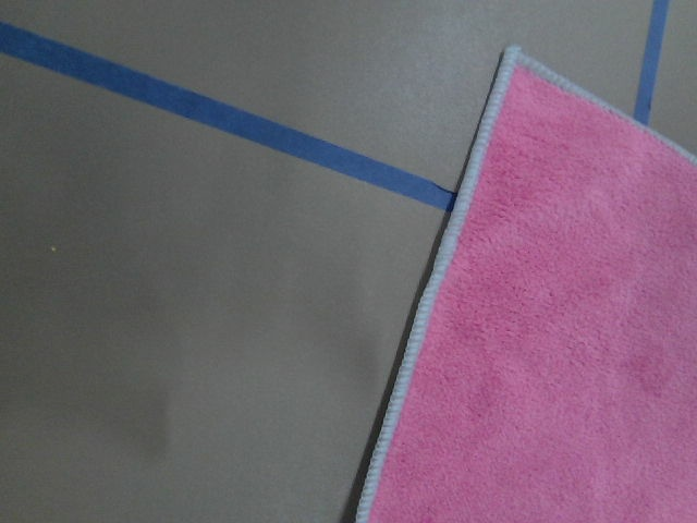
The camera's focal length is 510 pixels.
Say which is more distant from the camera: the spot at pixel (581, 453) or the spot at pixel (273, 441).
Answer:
spot at pixel (581, 453)
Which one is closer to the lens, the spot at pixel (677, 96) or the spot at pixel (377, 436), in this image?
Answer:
spot at pixel (377, 436)
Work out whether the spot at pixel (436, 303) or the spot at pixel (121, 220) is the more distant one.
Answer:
spot at pixel (436, 303)
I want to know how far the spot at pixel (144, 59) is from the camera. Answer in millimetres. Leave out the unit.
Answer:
182
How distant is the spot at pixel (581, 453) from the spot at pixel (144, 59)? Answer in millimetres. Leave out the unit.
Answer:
250
